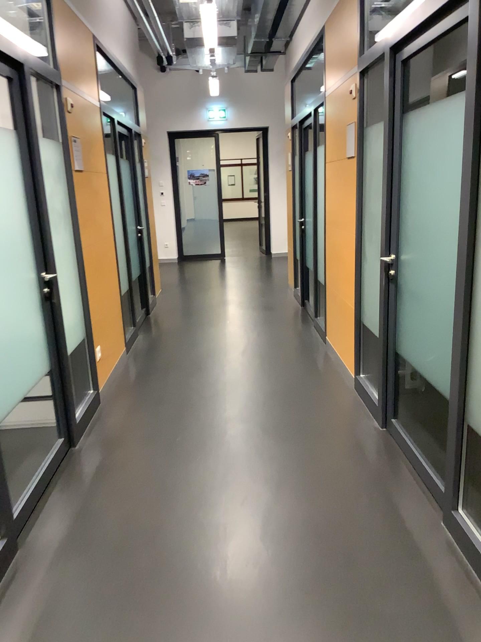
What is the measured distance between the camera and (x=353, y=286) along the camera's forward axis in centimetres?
364

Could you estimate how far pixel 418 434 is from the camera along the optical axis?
2.94 m

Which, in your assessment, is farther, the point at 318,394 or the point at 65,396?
the point at 318,394

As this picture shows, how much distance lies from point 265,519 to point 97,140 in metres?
3.05

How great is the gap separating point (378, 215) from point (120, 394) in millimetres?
2181

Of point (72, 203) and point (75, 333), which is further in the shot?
point (72, 203)

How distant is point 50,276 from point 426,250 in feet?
6.14

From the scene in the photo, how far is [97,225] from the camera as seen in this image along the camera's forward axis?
13.0 feet

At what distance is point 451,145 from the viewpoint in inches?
78.1

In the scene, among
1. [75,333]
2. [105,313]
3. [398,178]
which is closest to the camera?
[398,178]

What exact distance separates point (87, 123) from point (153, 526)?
2888mm

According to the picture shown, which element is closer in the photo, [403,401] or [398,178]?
[398,178]

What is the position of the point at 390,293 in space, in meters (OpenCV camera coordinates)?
(0.82, -0.11, 2.90)

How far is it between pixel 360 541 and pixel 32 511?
57.8 inches

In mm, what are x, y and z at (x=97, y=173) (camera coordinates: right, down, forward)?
(-1064, -1057, 4031)

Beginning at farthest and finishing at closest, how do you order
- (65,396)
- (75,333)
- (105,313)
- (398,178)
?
1. (105,313)
2. (75,333)
3. (65,396)
4. (398,178)

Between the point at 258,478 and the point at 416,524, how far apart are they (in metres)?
0.77

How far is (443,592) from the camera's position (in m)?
1.89

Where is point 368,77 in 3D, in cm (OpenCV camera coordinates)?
(75, -138, 314)

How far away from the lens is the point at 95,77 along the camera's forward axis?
13.6 ft

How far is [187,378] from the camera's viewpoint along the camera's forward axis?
4.12m

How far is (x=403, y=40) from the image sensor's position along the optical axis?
2326 mm

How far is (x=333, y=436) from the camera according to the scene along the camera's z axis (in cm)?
307
